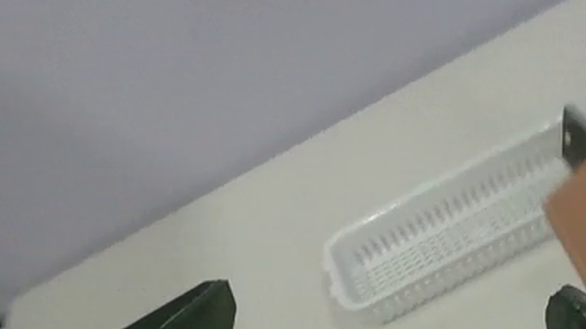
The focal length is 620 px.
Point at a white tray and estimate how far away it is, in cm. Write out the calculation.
Position in the image: (473, 219)
Edge pixels: (331, 292), (567, 169)
Apparent size = √((567 - 331)² + (292 - 169)²) = 266 px
True size ≈ 24.2 cm
Distance from the camera = focal length · true size / apparent size = 620 · 24.2 / 266 = 56.4 cm
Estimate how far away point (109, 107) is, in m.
0.725
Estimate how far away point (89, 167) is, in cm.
75.9
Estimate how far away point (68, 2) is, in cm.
64.9
